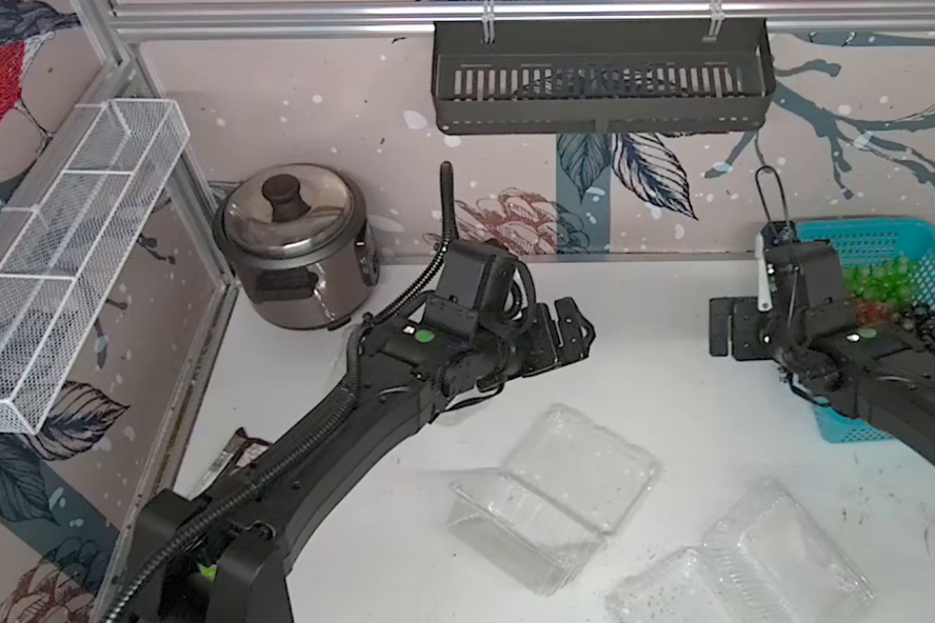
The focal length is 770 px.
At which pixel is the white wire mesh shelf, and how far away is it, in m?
(5, 369), 0.710 m
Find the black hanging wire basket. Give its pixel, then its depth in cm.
(514, 76), 108.6 cm
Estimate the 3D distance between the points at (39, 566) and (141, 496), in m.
0.199
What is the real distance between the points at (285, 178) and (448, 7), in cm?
31.6
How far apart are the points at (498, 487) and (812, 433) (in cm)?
42.6
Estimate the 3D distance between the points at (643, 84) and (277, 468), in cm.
78.3
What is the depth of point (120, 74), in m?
0.968
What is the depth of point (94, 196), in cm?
87.5
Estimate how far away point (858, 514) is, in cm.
95.1
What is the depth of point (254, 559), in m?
0.441
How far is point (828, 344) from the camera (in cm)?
65.2
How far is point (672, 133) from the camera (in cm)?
112.5
